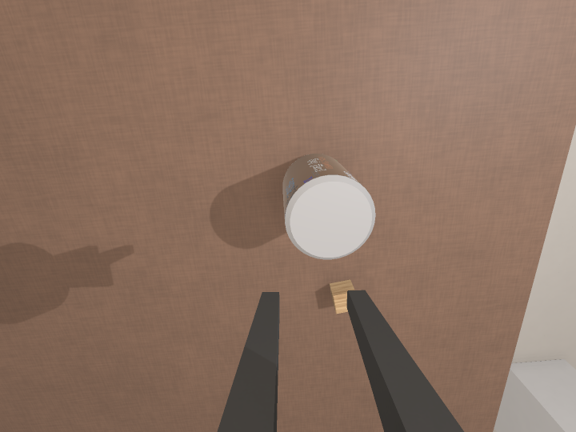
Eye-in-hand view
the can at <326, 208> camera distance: 232 mm
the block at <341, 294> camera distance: 361 mm
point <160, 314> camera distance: 396 mm
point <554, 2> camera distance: 282 mm
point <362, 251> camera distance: 372 mm
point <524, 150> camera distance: 333 mm
